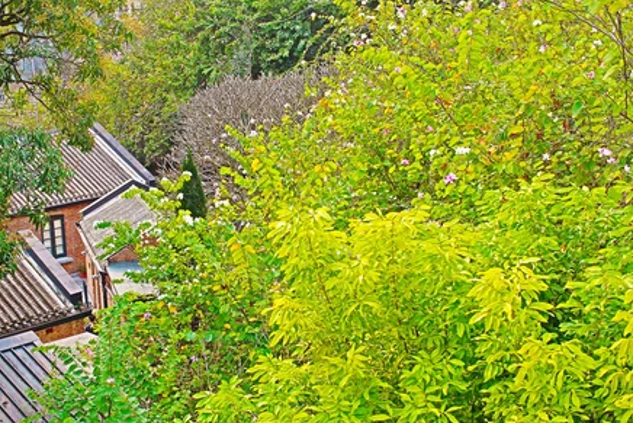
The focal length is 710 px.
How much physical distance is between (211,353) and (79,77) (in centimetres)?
408

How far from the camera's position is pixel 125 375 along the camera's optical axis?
18.1 ft

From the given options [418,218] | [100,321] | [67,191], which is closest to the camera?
[418,218]

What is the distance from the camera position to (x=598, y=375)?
296 cm

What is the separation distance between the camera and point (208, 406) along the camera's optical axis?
3.98 metres

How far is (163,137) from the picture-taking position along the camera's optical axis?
23.0m

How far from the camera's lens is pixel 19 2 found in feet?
23.9

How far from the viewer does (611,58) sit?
369 cm

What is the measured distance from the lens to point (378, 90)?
718 cm

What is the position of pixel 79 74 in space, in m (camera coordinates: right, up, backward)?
(-2.74, 1.58, -8.10)

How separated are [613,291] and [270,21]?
19.7 m

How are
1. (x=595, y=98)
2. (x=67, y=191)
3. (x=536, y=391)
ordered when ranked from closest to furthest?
(x=536, y=391)
(x=595, y=98)
(x=67, y=191)

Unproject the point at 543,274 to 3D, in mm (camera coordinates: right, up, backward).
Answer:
(1215, -335, -3908)

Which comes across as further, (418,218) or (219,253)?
(219,253)

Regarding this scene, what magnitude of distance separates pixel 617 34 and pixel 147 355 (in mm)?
4110

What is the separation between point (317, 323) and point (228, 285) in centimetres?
228

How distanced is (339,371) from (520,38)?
4.46 meters

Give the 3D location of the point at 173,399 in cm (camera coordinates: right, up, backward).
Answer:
(-110, -144, -542)

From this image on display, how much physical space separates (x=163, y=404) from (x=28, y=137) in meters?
3.45

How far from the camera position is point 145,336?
238 inches

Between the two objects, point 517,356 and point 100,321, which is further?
point 100,321

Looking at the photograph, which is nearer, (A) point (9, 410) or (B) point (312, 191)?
(B) point (312, 191)

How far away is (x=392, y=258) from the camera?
11.3ft
